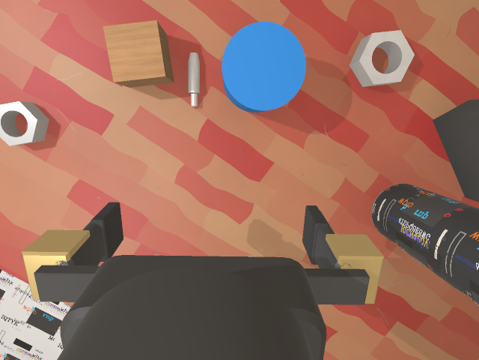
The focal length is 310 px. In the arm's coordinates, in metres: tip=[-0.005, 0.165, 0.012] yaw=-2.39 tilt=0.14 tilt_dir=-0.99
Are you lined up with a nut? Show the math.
Nut: at (33, 118)
Where the gripper would land: (218, 182)
Error right in the picture ~ -0.146 m
Error up in the picture ~ 0.053 m
Picture right, in the arm's axes = (cos(yaw), sin(yaw)) = (cos(-2.39), sin(-2.39)) = (-0.731, -0.683)
Picture up, in the arm's axes = (-sin(yaw), cos(yaw)) = (0.683, -0.731)
Move = error right * picture right + error up * picture up = -0.146 * (-0.731, -0.683) + 0.053 * (0.683, -0.731) = (0.143, 0.061) m
New position = tip + move = (-0.005, 0.165) + (0.143, 0.061) = (0.138, 0.226) m
Distance to move = sqrt(0.143**2 + 0.061**2) = 0.155 m
Lined up (within 0.02 m)? 0.155 >= 0.02, so no
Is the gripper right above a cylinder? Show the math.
Cylinder: at (263, 67)
Where the gripper would land: (218, 182)
Error right in the picture ~ 0.029 m
Error up in the picture ~ 0.090 m
Picture right, in the arm's axes = (cos(yaw), sin(yaw)) = (cos(-2.39), sin(-2.39)) = (-0.731, -0.683)
Picture up, in the arm's axes = (-sin(yaw), cos(yaw)) = (0.683, -0.731)
Move = error right * picture right + error up * picture up = 0.029 * (-0.731, -0.683) + 0.090 * (0.683, -0.731) = (0.040, -0.086) m
New position = tip + move = (-0.005, 0.165) + (0.040, -0.086) = (0.035, 0.079) m
Distance to move = sqrt(0.040**2 + (-0.086)**2) = 0.095 m
Lined up (within 0.02 m)? 0.095 >= 0.02, so no
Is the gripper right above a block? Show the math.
Block: at (138, 54)
Where the gripper would land: (218, 182)
Error right in the picture ~ -0.056 m
Error up in the picture ~ 0.099 m
Picture right, in the arm's axes = (cos(yaw), sin(yaw)) = (cos(-2.39), sin(-2.39)) = (-0.731, -0.683)
Picture up, in the arm's axes = (-sin(yaw), cos(yaw)) = (0.683, -0.731)
Move = error right * picture right + error up * picture up = -0.056 * (-0.731, -0.683) + 0.099 * (0.683, -0.731) = (0.109, -0.034) m
New position = tip + move = (-0.005, 0.165) + (0.109, -0.034) = (0.104, 0.131) m
Distance to move = sqrt(0.109**2 + (-0.034)**2) = 0.114 m
Lined up (within 0.02 m)? 0.114 >= 0.02, so no
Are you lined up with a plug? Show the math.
Plug: at (194, 77)
Where the gripper would land: (218, 182)
Error right in the picture ~ -0.020 m
Error up in the picture ~ 0.088 m
Picture right, in the arm's axes = (cos(yaw), sin(yaw)) = (cos(-2.39), sin(-2.39)) = (-0.731, -0.683)
Picture up, in the arm's axes = (-sin(yaw), cos(yaw)) = (0.683, -0.731)
Move = error right * picture right + error up * picture up = -0.020 * (-0.731, -0.683) + 0.088 * (0.683, -0.731) = (0.075, -0.051) m
New position = tip + move = (-0.005, 0.165) + (0.075, -0.051) = (0.070, 0.114) m
Distance to move = sqrt(0.075**2 + (-0.051)**2) = 0.091 m
Lined up (within 0.02 m)? 0.091 >= 0.02, so no
